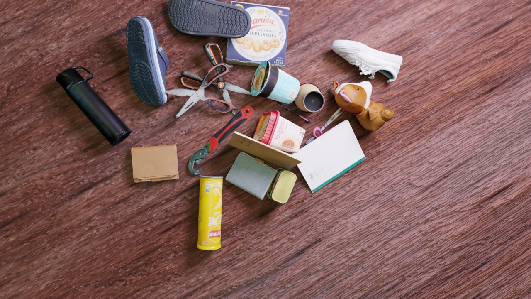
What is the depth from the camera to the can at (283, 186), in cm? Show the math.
Edge pixels: (289, 171), (274, 201)
Real size across the line of sight ≈ 10.2 cm
Size in pixels = √((289 - 274)² + (201 - 171)²) = 34 px
Focal length ≈ 380 px
Depth = focal length × real size / size in pixels = 380 × 10.2 / 34 = 114.0 cm
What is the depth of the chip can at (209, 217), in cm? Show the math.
Edge pixels: (210, 176), (208, 250)
Real size across the line of sight ≈ 22.1 cm
Size in pixels = √((210 - 208)² + (250 - 176)²) = 74 px
Depth = focal length × real size / size in pixels = 380 × 22.1 / 74 = 113.5 cm
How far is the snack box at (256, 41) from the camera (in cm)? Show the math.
Edge pixels: (261, 4), (255, 66)
Real size across the line of sight ≈ 19.0 cm
Size in pixels = √((261 - 255)² + (66 - 4)²) = 62 px
Depth = focal length × real size / size in pixels = 380 × 19.0 / 62 = 116.5 cm
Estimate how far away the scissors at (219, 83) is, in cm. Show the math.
Edge pixels: (181, 71), (238, 110)
Real size across the line of sight ≈ 20.6 cm
Size in pixels = √((238 - 181)² + (110 - 71)²) = 69 px
Depth = focal length × real size / size in pixels = 380 × 20.6 / 69 = 113.4 cm
